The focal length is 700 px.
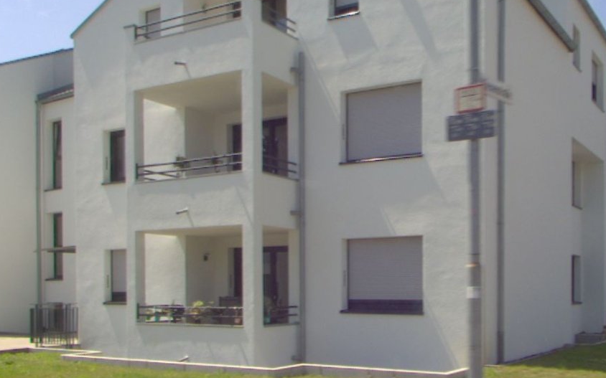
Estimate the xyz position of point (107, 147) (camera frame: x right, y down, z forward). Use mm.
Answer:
(-4856, -941, 18582)

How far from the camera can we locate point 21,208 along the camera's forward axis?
23.8 metres

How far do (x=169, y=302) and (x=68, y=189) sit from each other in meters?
8.36

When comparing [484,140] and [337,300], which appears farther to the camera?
[337,300]

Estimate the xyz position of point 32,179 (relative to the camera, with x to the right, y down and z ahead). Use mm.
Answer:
(-8697, -210, 24159)

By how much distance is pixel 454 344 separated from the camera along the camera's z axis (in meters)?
12.6

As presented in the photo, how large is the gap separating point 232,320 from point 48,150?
11979mm

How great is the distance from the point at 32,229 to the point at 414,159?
15224 mm

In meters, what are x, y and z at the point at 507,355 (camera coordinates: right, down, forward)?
(4.02, 3.11, 13.25)

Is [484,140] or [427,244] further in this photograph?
[427,244]

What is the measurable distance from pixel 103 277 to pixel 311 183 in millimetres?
6550

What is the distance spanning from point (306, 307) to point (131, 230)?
414cm

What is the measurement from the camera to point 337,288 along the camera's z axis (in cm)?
1418

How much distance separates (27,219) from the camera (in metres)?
23.9

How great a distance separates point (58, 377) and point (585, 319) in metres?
16.0

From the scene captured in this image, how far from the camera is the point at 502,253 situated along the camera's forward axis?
12976 mm

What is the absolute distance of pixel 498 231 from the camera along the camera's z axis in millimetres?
13065

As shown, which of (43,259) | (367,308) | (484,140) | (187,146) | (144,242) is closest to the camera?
(484,140)

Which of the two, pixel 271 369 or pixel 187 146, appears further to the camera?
pixel 187 146

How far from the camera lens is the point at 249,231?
538 inches

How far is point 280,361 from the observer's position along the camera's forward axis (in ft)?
45.8

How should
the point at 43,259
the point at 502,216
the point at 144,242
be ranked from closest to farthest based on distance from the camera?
the point at 502,216, the point at 144,242, the point at 43,259

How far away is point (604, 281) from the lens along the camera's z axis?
68.9ft
